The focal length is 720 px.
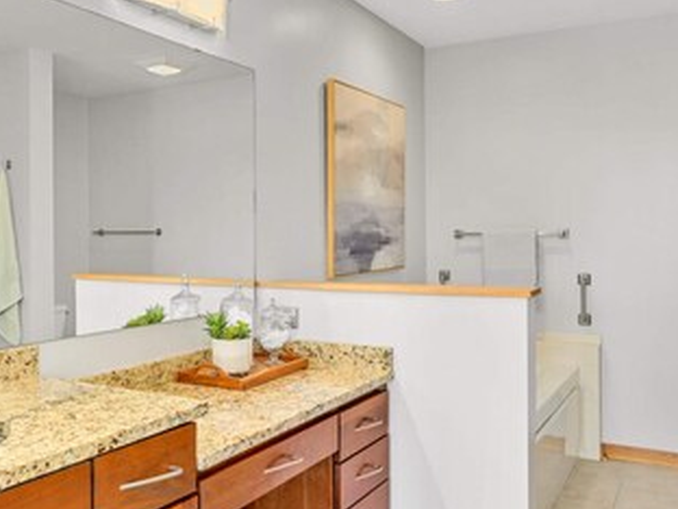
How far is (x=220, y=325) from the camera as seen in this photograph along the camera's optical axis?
2.43 metres

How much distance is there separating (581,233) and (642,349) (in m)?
0.69

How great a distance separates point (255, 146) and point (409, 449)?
1249 millimetres

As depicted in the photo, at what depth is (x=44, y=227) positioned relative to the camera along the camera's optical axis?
6.14 ft

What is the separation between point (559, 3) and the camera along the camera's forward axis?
12.3 ft

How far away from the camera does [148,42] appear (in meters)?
2.21

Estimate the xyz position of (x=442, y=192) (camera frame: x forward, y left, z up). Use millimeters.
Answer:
(4530, -622, 386)

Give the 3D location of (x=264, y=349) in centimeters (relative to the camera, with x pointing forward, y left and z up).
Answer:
(264, 28, -34)

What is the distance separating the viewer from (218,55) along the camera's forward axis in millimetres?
2534

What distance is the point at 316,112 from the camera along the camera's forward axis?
3189 mm

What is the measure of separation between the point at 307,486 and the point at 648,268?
104 inches

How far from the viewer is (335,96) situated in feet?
10.8

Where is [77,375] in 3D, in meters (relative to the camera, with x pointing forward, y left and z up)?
(1.99, 0.74, -0.34)

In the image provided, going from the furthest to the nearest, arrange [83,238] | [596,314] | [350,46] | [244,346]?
[596,314], [350,46], [244,346], [83,238]

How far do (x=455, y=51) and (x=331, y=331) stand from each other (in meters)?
2.46

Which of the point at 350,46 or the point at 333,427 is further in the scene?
the point at 350,46

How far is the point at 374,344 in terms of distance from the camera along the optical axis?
102 inches

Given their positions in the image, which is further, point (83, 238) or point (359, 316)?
point (359, 316)

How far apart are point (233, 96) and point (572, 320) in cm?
254

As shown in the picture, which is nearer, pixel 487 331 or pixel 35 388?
pixel 35 388

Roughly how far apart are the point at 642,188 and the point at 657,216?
0.17 meters

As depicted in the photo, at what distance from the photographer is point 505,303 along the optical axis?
7.79 feet

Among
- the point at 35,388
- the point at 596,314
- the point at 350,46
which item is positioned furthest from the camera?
the point at 596,314
